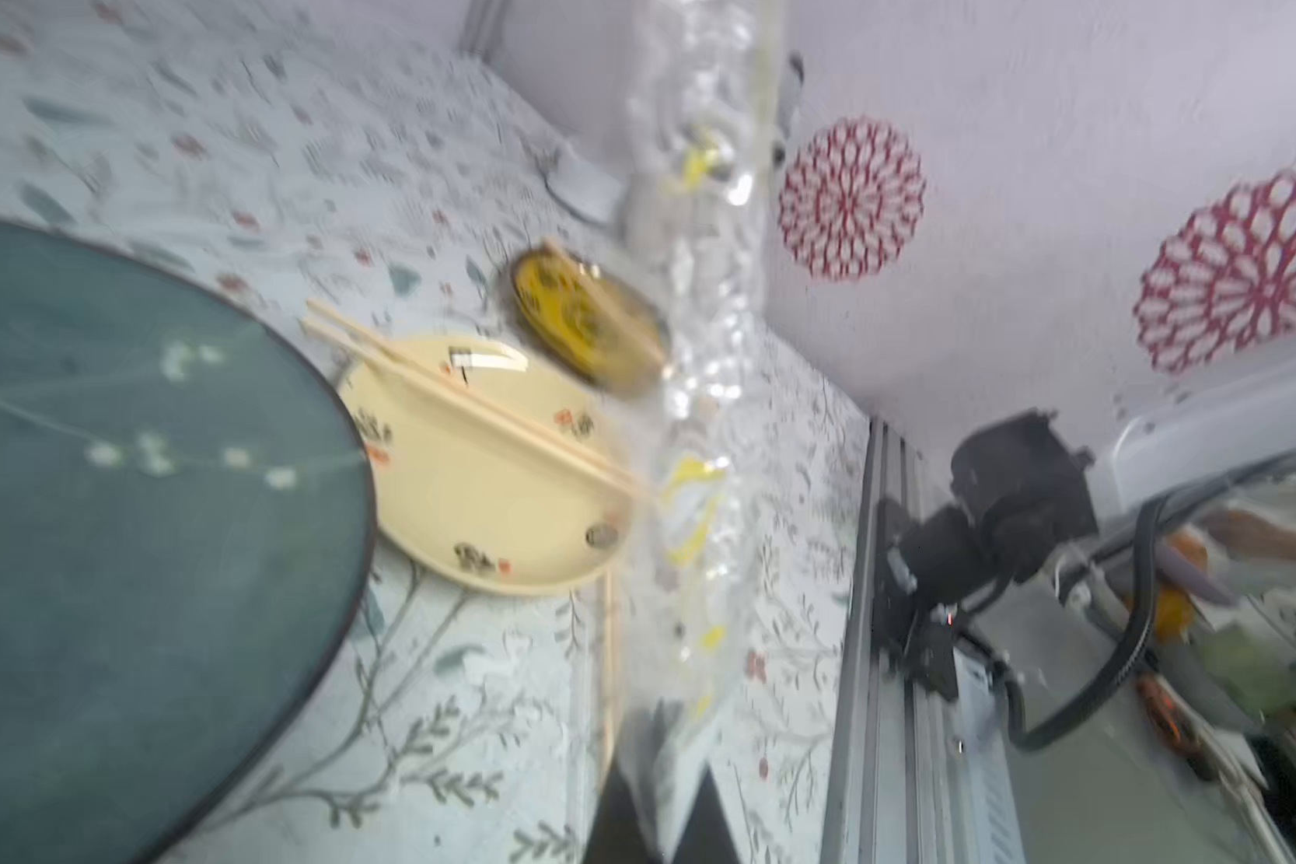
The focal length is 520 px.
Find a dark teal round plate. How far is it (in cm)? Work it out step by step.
Location: (169, 491)
Endpoints: (167, 274), (167, 846)
Size in the image = 846 - 274 = 572 px
Physical size ≈ 18.0 cm
Distance from the camera = focal length · physical size / size in the image = 520 · 18.0 / 572 = 16.4 cm
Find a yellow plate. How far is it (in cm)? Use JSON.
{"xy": [490, 513], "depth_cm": 23.3}
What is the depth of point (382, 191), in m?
0.363
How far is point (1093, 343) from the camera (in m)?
0.599
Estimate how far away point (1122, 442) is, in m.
0.339
